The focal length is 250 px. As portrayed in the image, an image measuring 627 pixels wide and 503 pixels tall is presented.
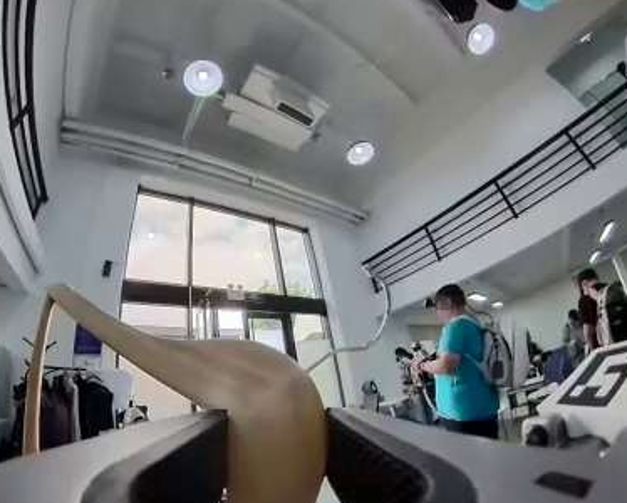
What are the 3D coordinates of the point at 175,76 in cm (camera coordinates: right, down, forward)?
(-211.7, -295.9, 340.4)

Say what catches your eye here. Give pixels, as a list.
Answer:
- hanger (150, 341)

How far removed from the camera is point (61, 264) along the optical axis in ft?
6.68

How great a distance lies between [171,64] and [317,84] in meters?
2.53

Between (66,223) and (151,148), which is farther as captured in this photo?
(151,148)

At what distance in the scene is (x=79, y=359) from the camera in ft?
5.68

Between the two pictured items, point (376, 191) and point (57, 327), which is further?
point (376, 191)

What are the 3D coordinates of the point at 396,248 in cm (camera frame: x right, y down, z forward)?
(176.4, -7.1, 539.7)

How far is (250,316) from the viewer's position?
146.70 inches

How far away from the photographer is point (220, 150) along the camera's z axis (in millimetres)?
4533

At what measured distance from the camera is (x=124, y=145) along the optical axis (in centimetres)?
304.1

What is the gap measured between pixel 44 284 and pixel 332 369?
4.43 meters

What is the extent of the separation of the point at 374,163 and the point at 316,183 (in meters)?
1.52

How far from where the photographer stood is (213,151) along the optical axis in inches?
173.05

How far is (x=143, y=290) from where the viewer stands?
280.3 cm

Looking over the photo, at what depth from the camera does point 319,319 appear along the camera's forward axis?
4.63 metres

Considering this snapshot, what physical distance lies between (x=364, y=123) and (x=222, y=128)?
2921 millimetres

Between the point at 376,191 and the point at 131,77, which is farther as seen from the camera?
the point at 376,191
